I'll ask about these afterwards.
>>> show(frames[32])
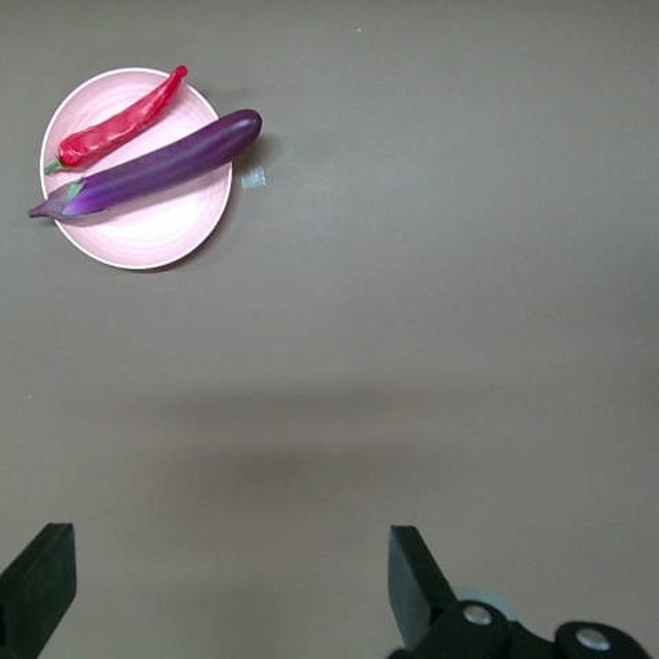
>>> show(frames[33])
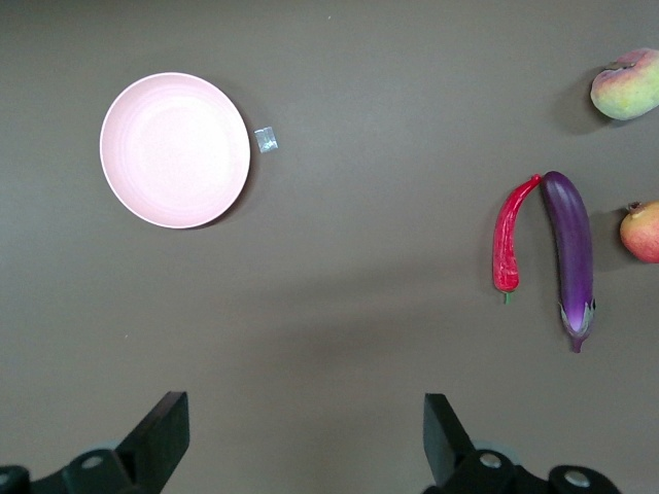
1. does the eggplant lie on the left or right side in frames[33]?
right
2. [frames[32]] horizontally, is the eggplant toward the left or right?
left
